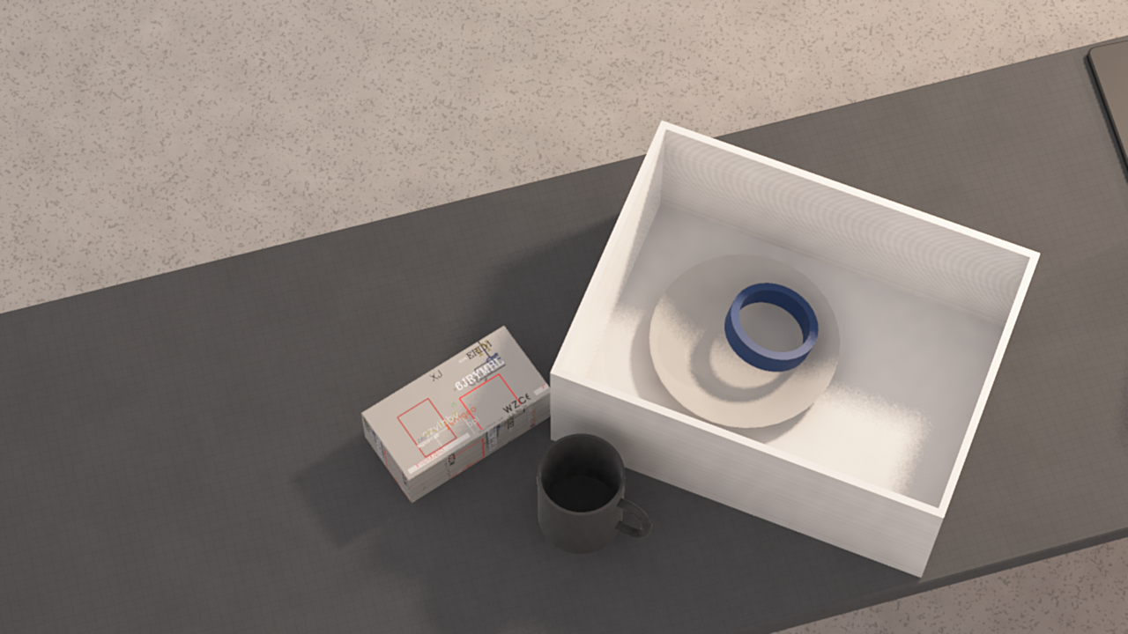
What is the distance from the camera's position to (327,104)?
367.5 cm

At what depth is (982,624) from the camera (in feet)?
11.034

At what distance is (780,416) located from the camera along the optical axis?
2.725 m

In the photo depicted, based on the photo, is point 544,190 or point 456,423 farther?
point 544,190

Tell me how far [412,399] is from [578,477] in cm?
18.7

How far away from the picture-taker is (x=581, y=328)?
103.37 inches

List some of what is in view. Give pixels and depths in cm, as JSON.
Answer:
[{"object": "plate", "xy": [710, 358], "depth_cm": 277.0}]

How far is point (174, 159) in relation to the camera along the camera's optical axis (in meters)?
3.638

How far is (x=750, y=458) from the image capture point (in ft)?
8.459

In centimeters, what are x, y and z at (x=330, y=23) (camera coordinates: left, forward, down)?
(32.6, 372.9, -41.0)

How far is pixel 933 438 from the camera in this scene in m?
2.738

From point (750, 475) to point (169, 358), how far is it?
24.51 inches

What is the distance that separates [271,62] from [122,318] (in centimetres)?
97.5

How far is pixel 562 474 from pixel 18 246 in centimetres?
117.0

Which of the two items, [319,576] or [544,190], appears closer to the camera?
[319,576]

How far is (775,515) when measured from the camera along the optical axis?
2.683 meters

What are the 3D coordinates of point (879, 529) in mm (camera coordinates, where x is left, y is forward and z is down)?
(-308, 2609, 208)

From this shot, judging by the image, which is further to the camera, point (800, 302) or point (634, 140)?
point (634, 140)
